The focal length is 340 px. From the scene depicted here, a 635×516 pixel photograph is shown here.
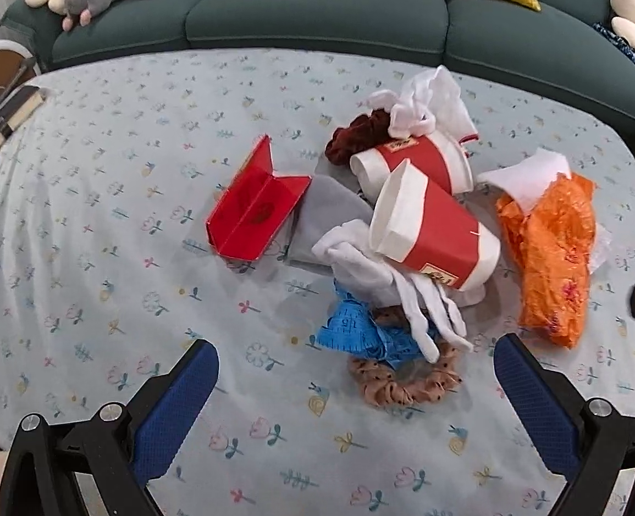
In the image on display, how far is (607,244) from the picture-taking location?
0.225 meters

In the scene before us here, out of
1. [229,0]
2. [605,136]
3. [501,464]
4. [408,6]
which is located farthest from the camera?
[229,0]

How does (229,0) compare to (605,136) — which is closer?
(605,136)

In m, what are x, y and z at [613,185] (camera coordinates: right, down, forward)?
(0.355, -0.084, 0.285)

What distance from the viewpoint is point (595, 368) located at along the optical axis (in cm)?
19.6

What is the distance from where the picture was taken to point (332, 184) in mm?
271

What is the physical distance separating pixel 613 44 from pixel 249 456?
1.338 meters

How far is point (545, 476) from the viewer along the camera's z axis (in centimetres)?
16.4

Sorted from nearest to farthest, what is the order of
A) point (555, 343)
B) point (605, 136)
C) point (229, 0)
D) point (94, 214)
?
point (555, 343) → point (94, 214) → point (605, 136) → point (229, 0)

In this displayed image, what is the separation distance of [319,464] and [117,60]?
66.3 centimetres

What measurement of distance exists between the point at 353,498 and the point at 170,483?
12.4cm

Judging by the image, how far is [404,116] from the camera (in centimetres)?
23.9

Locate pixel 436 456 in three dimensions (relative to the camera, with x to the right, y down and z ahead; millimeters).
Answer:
(73, 132, 184)

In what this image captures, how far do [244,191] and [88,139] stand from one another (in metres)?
0.279

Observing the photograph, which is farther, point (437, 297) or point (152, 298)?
point (152, 298)

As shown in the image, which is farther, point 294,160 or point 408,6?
point 408,6

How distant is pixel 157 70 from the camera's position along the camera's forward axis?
1.377 feet

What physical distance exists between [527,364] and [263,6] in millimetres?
915

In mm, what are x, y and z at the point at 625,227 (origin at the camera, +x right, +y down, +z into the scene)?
(337, -28, 257)

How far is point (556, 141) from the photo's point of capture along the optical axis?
32.1 cm

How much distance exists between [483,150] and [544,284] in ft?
0.591

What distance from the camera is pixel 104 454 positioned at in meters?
0.057

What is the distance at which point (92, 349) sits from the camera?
226 mm
